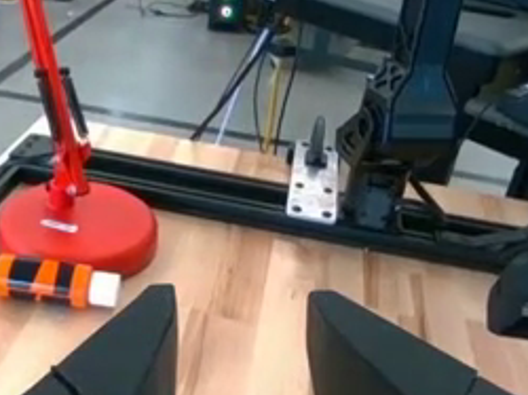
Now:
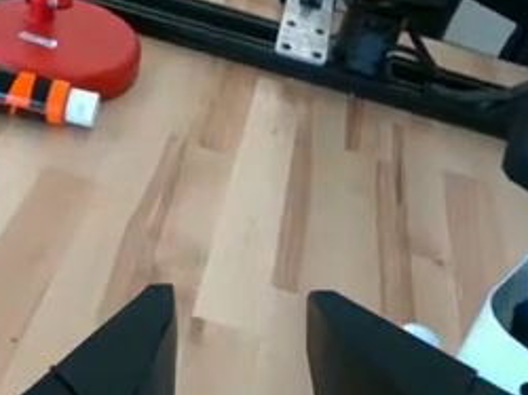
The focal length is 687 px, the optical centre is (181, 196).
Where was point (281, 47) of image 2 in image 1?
[292, 209]
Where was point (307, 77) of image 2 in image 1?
[320, 235]
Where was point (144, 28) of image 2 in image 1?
[159, 203]
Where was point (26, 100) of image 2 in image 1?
[50, 287]
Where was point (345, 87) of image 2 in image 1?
[358, 243]
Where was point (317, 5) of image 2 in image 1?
[323, 164]
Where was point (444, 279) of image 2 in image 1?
out of view
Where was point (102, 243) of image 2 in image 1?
out of view
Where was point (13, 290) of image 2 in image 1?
out of view
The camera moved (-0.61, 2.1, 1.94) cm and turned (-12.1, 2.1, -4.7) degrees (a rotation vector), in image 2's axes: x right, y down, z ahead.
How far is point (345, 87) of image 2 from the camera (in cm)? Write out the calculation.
In image 1: (358, 243)
Lens distortion: small
Without the rotation = (358, 243) rotated by (12.1, -2.1, 4.7) degrees = (334, 111)
Parallax in y = 111 − 87 = 24 px
Pixels from centre = 111 − 196 = -85 px
Depth = (focal length × move down − pixels from centre × move ahead) / parallax = (687 × 2.1 − (-85) × 1.94) / 24 = (1442.7 − (-164.9)) / 24 = 1607.6 / 24 = 67.0 cm
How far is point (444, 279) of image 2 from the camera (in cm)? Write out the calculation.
In image 1: out of view, so can't triangulate
Depth ≈ 48.9 cm
